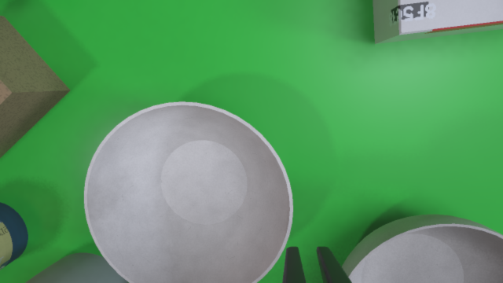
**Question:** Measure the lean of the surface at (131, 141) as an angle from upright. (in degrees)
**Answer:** 28 deg.

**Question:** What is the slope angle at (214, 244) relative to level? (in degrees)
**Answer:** 52 deg.

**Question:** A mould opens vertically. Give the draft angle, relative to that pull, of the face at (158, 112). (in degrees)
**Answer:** 17 deg.

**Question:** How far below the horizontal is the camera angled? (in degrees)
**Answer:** 80 deg.

